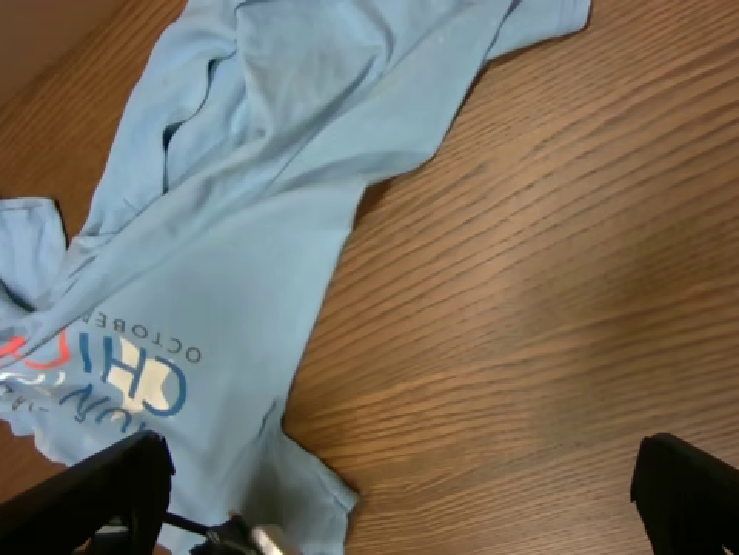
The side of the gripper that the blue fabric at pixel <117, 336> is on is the left.
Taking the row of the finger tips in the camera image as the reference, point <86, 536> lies below it.
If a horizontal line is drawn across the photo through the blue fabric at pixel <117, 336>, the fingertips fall below it.
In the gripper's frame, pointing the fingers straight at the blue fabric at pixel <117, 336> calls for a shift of 26.4 centimeters left and 17.0 centimeters down.
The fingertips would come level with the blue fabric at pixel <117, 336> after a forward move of 31.8 centimeters.
